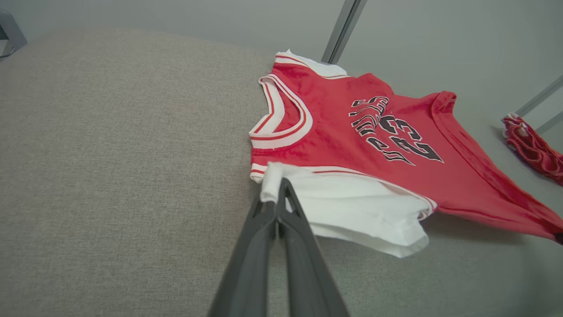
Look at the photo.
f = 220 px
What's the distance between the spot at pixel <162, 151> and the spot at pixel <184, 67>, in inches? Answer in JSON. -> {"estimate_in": 6.8}
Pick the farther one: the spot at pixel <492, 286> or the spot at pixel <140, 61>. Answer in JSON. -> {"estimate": "spot at pixel <140, 61>"}
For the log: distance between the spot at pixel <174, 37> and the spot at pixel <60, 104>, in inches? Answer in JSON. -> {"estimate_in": 9.3}
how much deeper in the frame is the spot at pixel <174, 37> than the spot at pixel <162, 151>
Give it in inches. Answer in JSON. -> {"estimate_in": 6.3}
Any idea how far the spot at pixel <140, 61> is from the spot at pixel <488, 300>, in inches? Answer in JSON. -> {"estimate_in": 22.0}
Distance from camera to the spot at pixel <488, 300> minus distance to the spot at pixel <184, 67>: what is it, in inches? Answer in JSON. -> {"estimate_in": -3.7}
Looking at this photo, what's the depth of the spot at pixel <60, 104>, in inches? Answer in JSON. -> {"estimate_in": 9.4}
